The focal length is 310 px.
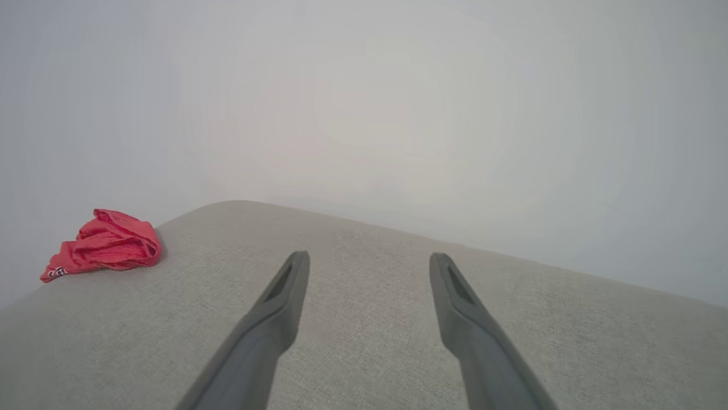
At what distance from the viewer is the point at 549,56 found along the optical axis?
1.282 feet

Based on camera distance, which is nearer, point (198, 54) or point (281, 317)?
point (281, 317)

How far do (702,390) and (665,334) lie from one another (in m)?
0.06

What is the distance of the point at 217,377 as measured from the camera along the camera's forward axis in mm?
62

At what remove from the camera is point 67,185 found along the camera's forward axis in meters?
0.76

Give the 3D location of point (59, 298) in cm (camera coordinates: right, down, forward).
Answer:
(-39.3, 12.1, 38.3)

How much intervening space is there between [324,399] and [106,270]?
0.40 m

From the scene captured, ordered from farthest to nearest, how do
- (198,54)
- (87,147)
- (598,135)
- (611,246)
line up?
1. (87,147)
2. (198,54)
3. (611,246)
4. (598,135)

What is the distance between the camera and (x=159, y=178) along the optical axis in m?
0.94

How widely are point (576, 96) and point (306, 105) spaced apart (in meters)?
0.45

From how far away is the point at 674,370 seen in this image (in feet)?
0.73

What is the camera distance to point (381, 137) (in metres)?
0.56

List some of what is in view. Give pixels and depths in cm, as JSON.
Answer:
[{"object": "garment", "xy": [109, 244], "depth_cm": 41.9}]

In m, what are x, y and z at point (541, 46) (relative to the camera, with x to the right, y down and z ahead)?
(0.229, -0.204, 0.390)

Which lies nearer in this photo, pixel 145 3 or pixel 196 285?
pixel 196 285

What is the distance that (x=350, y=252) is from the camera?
393mm

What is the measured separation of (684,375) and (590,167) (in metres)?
0.28

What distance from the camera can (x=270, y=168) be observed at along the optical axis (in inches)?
29.04
